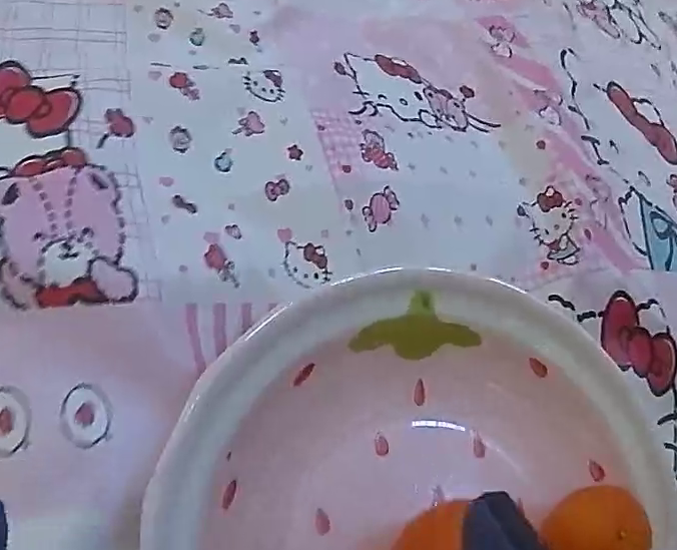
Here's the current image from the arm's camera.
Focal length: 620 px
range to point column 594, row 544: 17.8 cm.
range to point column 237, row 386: 17.3 cm.
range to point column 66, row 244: 17.3 cm.
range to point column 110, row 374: 16.5 cm.
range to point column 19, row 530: 13.9 cm.
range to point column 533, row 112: 28.7 cm.
